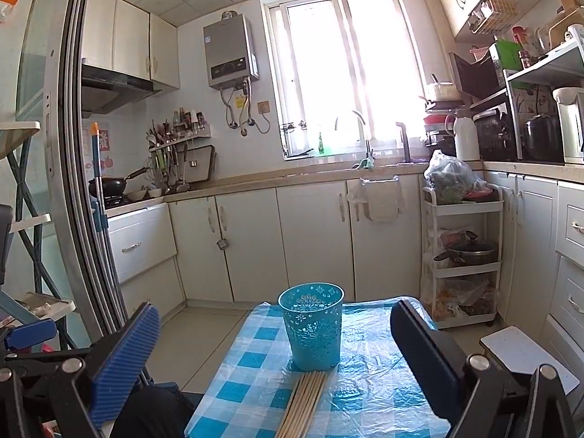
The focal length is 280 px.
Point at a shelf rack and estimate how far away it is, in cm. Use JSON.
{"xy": [435, 211], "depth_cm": 102.8}
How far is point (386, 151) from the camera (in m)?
1.771
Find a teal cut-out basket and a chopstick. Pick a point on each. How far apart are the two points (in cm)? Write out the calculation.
Teal cut-out basket: at (312, 321), depth ≈ 48.9 cm
Chopstick: at (299, 411), depth ≈ 41.1 cm
Difference across the image ≈ 14.8 cm
Depth difference = 48.9 - 41.1 = 7.8 cm
Total distance = sqrt(difference across the image^2 + depth difference^2) = sqrt(14.8^2 + 7.8^2) = 16.7 cm
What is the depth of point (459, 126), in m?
1.168
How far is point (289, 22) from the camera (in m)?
1.794
